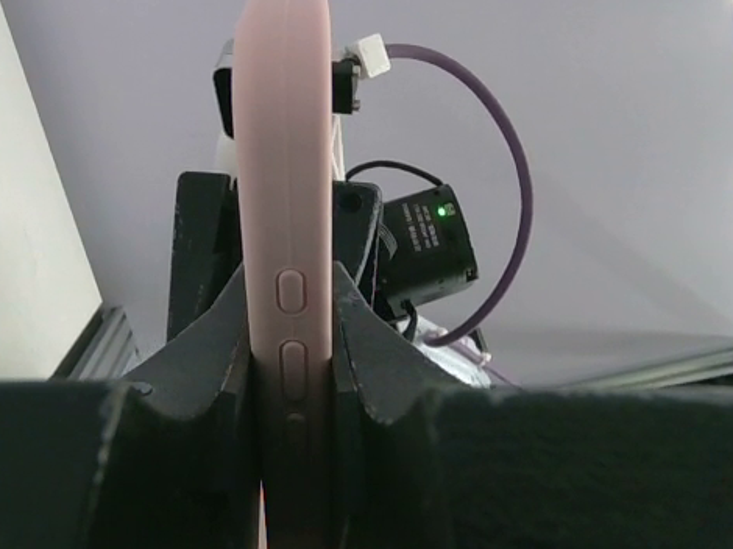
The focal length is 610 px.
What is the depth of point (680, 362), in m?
0.928
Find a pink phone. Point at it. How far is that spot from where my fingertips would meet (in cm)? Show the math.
Where the fingertips would meet: at (295, 270), depth ≈ 14.9 cm
Pink phone: at (283, 66), depth ≈ 6.4 cm
Ahead = object depth − fingertip depth = 6.4 − 14.9 = -8.5 cm
Right of the fingertips ≈ 0.0 cm
Down from the fingertips ≈ -3.1 cm
Straight-line distance = √(ahead² + right² + down²) = √((-8.5)² + 0.0² + (-3.1)²) = 9.0 cm
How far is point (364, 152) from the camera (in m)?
0.837
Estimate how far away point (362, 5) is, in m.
0.788
